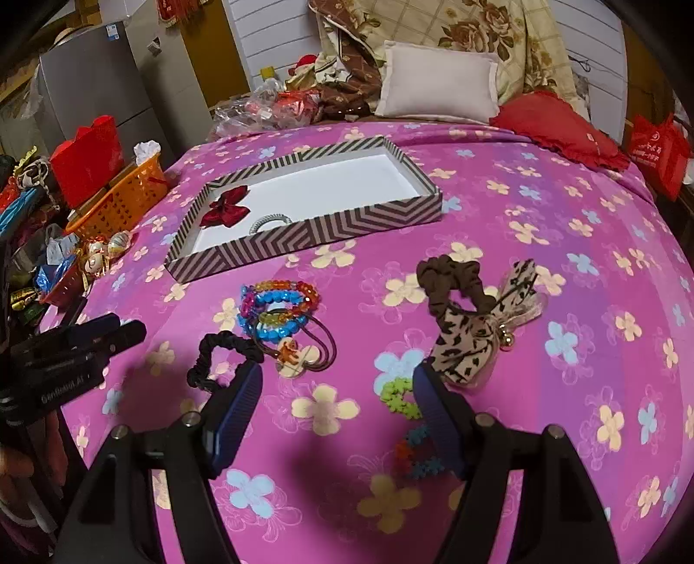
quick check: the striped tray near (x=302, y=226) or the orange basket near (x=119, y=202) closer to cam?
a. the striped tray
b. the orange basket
a. the striped tray

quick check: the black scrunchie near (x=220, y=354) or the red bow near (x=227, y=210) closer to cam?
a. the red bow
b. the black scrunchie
b. the black scrunchie

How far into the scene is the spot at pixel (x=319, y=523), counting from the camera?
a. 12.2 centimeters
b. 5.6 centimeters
a. 12.2 centimeters

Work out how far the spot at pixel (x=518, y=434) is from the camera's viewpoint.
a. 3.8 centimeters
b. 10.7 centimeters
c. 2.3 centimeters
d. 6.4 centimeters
d. 6.4 centimeters

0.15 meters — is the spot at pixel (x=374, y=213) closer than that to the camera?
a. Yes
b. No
b. No

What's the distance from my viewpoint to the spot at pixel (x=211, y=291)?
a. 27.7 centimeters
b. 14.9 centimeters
a. 27.7 centimeters

